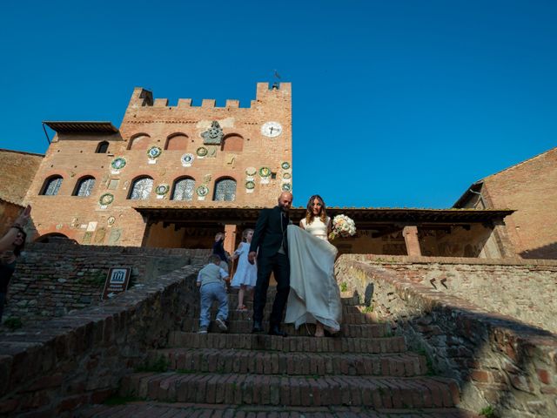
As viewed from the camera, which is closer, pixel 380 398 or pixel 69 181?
pixel 380 398

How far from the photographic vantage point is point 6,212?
42.3ft

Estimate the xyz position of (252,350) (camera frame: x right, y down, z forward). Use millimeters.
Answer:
(-328, 1808, 3447)

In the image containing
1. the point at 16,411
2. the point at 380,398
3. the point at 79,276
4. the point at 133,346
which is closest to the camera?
the point at 16,411

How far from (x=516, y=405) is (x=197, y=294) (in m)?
4.45

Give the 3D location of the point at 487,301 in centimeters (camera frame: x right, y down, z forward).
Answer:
(595, 263, 766)

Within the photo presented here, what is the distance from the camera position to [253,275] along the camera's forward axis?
18.7 ft

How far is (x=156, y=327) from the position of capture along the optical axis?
3.49m

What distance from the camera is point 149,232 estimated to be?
40.3ft

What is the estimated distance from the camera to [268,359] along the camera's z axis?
3057mm

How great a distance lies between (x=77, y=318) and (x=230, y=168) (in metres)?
14.4

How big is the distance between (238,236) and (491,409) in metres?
11.2

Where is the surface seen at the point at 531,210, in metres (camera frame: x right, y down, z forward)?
(14.76, 0.08, 15.74)

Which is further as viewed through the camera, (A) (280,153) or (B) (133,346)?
(A) (280,153)

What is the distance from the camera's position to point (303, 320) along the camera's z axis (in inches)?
150

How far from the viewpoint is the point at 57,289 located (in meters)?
7.24

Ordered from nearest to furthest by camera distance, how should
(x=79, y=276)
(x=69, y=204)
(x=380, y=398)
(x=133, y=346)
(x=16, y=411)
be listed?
(x=16, y=411) < (x=380, y=398) < (x=133, y=346) < (x=79, y=276) < (x=69, y=204)

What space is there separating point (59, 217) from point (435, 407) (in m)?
18.1

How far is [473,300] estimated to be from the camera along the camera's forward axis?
766 centimetres

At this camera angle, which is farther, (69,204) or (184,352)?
(69,204)

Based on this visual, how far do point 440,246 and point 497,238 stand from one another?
410 cm

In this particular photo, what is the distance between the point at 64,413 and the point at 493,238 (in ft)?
45.7

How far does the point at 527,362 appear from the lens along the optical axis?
212 centimetres
